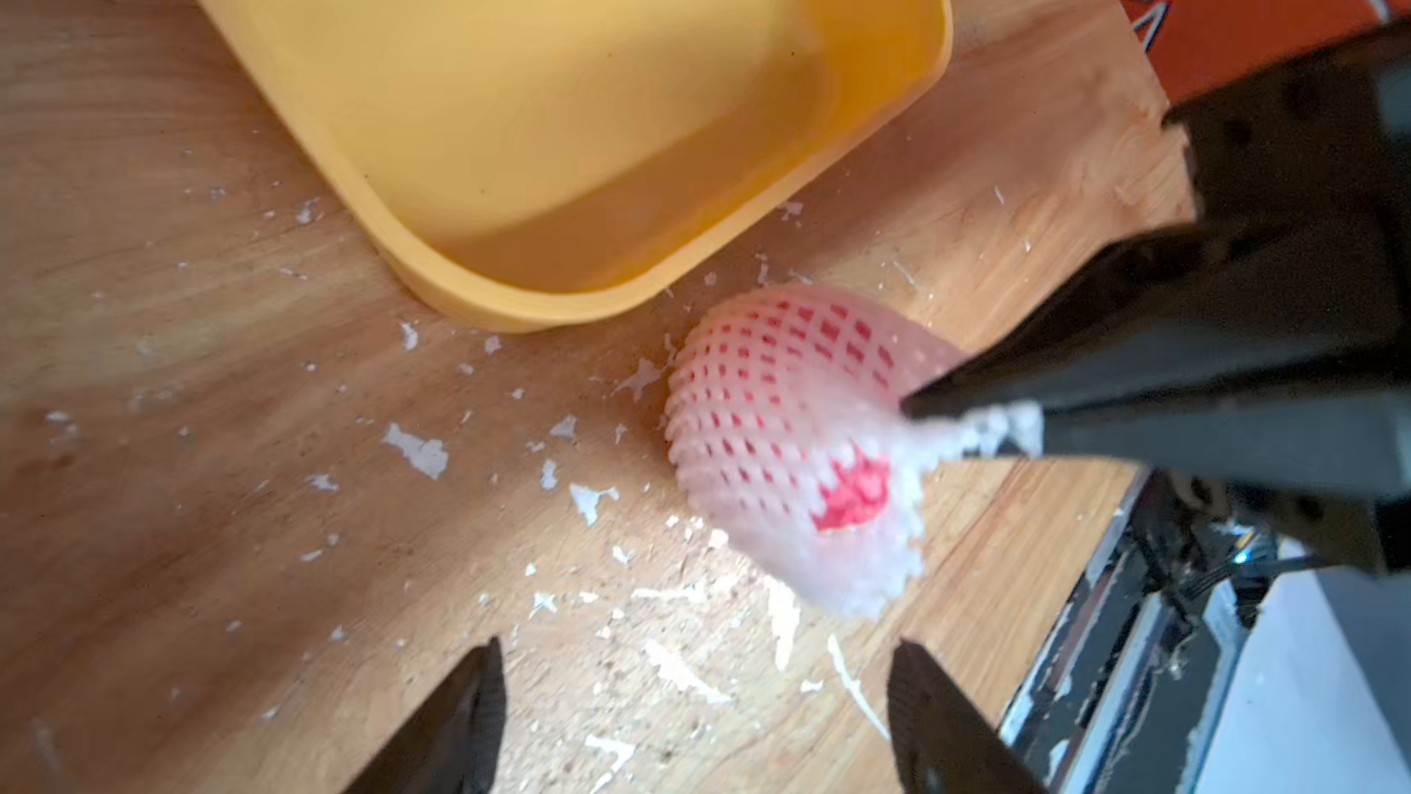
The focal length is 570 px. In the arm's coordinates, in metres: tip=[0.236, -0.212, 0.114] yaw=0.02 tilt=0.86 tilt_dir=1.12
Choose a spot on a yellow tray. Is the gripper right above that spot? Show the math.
Yellow tray: at (566, 54)
Going straight down, the gripper lands at: (551, 602)
Gap right in the picture ≈ -0.007 m (as if seen from straight overhead; perspective puts the point's pixel right of the landing spot)
Gap up in the picture ≈ 0.182 m
Picture right, in the arm's axes = (cos(yaw), sin(yaw)) = (cos(0.02), sin(0.02)) = (1.000, 0.020)
Picture up, in the arm's axes = (-sin(yaw), cos(yaw)) = (-0.020, 1.000)
Move = gap right * picture right + gap up * picture up = -0.007 * (1.000, 0.020) + 0.182 * (-0.020, 1.000) = (-0.011, 0.182) m
Goal = tip + move = (0.236, -0.212) + (-0.011, 0.182) = (0.225, -0.030) m
Length of the move = sqrt((-0.011)^2 + 0.182^2) = 0.182 m
Lined up (within 0.02 m)? 0.182 >= 0.02, so no
